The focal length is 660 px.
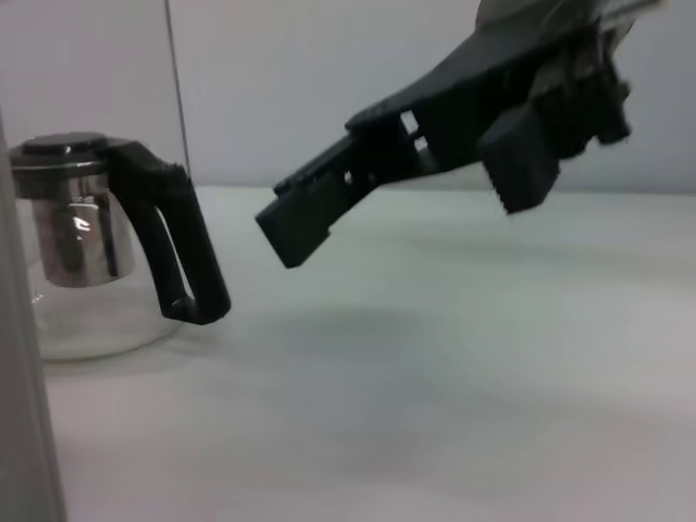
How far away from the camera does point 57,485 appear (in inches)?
9.09

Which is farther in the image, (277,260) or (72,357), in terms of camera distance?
(277,260)

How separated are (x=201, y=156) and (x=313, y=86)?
0.548ft

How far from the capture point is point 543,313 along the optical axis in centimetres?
42.2

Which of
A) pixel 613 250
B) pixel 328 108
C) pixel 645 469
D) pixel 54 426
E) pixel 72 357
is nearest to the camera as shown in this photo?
pixel 645 469

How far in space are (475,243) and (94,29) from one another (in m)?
0.452

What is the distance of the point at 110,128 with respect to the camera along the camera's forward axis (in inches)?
28.97

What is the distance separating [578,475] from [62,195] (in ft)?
0.962

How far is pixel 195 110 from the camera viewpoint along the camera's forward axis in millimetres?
788

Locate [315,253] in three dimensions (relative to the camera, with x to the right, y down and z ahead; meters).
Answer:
(-0.021, -0.010, 0.552)

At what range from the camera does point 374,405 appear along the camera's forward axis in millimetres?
330

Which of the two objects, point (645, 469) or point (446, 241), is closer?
point (645, 469)

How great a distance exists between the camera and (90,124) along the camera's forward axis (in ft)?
2.357

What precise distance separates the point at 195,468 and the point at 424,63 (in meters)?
0.540

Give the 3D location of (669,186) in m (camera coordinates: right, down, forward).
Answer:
(0.342, -0.083, 0.698)

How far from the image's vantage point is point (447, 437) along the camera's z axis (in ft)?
0.989

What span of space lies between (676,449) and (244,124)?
0.609 metres

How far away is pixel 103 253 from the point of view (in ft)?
1.289

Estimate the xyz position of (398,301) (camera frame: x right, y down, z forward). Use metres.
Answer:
(0.039, 0.025, 0.451)

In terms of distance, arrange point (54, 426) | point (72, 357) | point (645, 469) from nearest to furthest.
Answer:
point (645, 469) → point (54, 426) → point (72, 357)

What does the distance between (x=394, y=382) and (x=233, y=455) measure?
0.095 meters

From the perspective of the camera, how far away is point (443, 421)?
0.314 metres

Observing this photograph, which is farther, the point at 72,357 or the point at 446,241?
the point at 446,241
